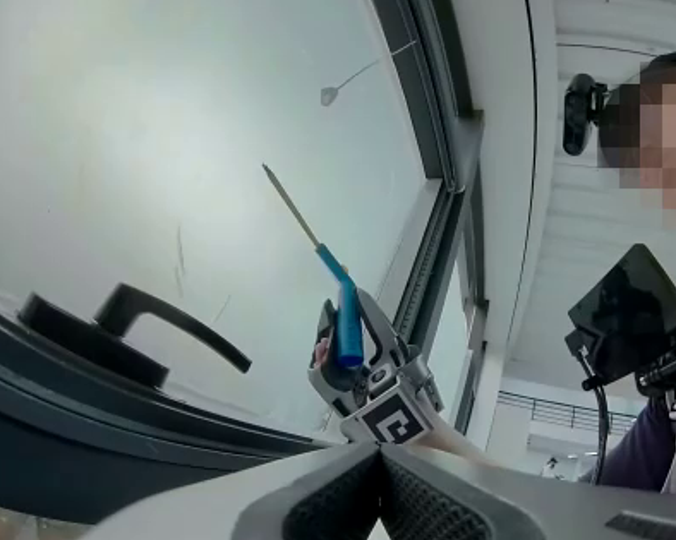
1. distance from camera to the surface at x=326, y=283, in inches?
16.8
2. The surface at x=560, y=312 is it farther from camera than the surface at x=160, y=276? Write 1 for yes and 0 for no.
1
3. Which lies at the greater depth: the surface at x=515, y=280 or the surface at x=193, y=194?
surface at x=515, y=280
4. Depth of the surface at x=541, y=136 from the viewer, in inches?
42.1
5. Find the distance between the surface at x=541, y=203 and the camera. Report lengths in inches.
52.3
